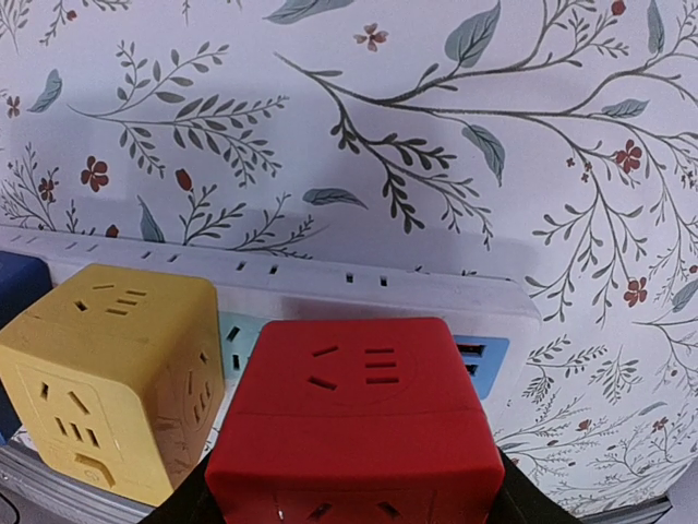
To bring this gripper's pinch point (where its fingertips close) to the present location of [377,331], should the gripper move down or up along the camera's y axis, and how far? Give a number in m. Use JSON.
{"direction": "up", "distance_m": 0.033}

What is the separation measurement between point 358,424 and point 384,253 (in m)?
0.091

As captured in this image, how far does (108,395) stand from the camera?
0.073 metres

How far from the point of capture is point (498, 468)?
6.1cm

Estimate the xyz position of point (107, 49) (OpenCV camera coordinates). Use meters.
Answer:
(-0.103, -0.089, 0.117)

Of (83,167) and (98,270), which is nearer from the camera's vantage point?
(98,270)

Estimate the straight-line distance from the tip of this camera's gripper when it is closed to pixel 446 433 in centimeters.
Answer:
3.6

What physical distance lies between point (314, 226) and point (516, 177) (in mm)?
85

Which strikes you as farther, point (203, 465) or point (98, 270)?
point (98, 270)

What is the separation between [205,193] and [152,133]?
3.5 cm

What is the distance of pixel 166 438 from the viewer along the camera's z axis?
8.5 centimetres

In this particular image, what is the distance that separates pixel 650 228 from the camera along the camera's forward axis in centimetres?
14.6

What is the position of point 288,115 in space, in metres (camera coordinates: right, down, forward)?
(-0.023, -0.054, 0.131)

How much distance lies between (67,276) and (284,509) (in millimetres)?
132

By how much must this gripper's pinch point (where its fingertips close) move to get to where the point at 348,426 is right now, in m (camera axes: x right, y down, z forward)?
(-0.002, -0.019, -0.023)

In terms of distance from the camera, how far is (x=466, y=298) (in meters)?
0.136

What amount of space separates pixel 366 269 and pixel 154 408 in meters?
0.095

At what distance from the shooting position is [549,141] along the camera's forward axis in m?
0.132

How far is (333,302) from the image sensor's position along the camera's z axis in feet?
0.422

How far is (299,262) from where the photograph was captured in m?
0.146

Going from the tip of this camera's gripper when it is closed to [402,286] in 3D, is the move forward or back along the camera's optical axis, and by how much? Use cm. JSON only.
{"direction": "forward", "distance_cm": 4.6}

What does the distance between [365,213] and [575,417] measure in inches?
7.62

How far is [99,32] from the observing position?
0.113 metres

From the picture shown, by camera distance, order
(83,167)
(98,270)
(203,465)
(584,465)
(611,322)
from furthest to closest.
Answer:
(584,465) > (611,322) > (83,167) > (98,270) > (203,465)

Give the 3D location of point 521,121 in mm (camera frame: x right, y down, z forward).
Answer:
(68, -55, 130)

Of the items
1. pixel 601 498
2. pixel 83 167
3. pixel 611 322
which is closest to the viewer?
pixel 83 167

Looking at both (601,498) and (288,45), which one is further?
(601,498)
